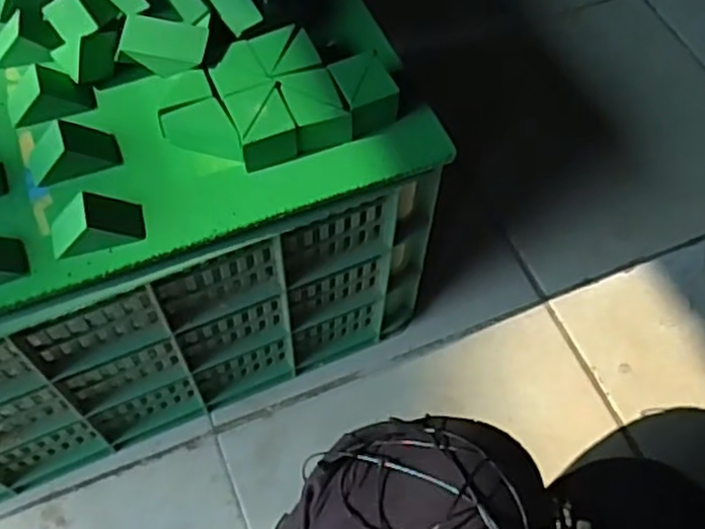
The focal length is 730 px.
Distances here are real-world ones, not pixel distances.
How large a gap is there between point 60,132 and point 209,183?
0.352ft

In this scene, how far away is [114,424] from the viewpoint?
704mm

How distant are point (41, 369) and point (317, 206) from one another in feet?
0.802

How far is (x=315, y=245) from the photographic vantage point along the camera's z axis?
0.594 m

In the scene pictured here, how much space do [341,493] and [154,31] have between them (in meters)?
0.357

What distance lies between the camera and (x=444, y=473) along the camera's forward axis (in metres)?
0.391

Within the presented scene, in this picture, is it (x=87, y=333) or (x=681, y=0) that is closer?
(x=87, y=333)

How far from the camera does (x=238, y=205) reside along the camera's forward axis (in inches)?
20.06

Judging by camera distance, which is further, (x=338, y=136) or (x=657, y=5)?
(x=657, y=5)

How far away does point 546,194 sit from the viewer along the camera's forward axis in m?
0.890

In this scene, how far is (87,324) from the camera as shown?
21.12 inches

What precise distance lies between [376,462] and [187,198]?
229mm

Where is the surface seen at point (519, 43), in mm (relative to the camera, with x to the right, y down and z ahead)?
(231, -307, 1007)

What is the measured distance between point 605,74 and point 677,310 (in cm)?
35.3

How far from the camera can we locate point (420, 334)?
2.675ft

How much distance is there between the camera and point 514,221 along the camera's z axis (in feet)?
2.863

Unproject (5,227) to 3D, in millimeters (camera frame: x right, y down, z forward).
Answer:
(-239, -25, 500)

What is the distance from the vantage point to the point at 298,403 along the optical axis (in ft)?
2.522

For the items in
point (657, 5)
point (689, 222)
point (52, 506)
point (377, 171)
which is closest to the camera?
point (377, 171)

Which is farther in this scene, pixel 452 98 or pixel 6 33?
pixel 452 98

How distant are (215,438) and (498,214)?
1.371 ft

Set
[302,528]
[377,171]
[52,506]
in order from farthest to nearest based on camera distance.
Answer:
[52,506] → [377,171] → [302,528]

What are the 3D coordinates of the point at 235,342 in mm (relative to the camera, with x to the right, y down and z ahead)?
(-108, 72, 671)
